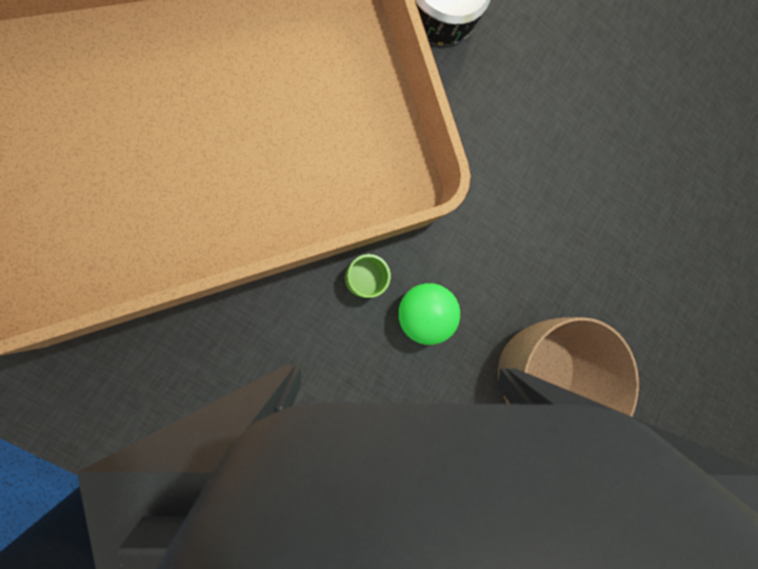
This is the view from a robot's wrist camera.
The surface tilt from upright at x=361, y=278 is 90°.
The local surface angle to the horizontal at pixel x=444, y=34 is 90°.
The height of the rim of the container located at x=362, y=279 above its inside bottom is 23 millimeters.
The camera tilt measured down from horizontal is 78°.
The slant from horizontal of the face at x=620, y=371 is 85°.
